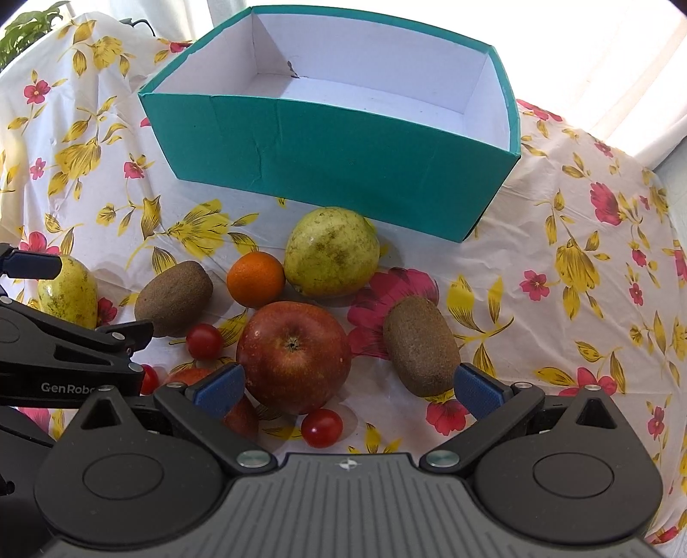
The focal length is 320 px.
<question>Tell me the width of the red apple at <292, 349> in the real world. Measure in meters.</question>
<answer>0.067 m</answer>
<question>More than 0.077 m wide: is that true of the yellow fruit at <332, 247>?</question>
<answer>No</answer>
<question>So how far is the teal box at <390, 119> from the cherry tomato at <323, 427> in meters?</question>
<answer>0.190 m</answer>
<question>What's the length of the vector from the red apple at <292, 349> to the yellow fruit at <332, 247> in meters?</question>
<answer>0.066 m</answer>
